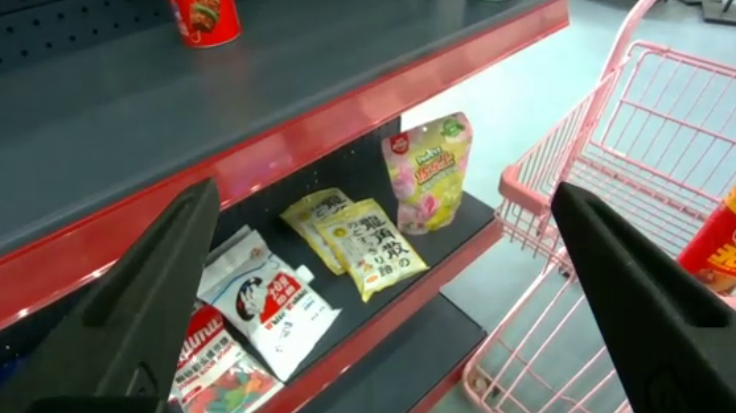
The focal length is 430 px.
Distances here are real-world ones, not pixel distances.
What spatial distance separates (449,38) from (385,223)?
0.41m

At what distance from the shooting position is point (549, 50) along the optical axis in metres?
2.54

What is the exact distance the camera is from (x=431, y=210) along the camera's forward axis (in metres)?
0.78

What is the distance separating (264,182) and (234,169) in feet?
0.10

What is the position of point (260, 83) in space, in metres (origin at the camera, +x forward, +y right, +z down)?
(0.397, -0.098, -0.112)

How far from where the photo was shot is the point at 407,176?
0.73 m

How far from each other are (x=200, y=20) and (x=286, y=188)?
408 millimetres

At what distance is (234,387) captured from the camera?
593mm

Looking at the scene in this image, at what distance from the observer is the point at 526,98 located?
7.216 feet

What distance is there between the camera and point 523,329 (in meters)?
1.16

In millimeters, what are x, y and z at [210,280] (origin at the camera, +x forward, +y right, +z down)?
(671, -247, 117)

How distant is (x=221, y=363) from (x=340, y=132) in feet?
1.33

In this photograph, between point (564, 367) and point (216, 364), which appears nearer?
point (216, 364)

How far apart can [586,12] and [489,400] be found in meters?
2.79

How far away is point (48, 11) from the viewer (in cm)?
46.0

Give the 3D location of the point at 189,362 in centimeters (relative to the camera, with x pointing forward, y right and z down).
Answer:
(59.6, -25.1, 22.0)

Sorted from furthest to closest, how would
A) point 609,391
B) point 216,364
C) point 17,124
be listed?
1. point 609,391
2. point 216,364
3. point 17,124

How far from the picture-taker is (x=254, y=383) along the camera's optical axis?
600mm

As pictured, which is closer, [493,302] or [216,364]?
[216,364]

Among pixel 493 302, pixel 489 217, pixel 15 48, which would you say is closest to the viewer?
pixel 15 48

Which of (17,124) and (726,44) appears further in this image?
(726,44)

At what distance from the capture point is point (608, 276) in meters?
0.10

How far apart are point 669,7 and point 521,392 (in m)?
3.17
